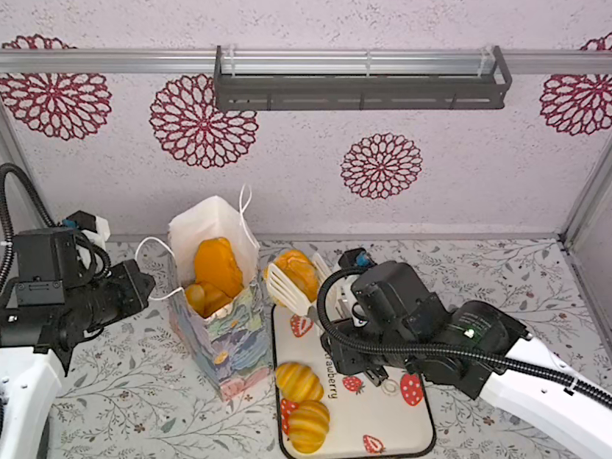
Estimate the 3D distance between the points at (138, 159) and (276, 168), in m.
0.28
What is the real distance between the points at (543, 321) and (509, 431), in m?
0.26
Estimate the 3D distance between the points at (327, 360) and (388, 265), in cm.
50.3
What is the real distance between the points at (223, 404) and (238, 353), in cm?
14.3
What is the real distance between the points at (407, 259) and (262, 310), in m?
0.47
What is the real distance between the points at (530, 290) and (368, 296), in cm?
73.3
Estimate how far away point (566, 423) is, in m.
0.47
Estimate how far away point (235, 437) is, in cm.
94.3
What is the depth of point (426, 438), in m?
0.93
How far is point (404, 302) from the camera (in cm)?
54.1
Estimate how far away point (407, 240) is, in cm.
124.7
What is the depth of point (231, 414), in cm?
96.8
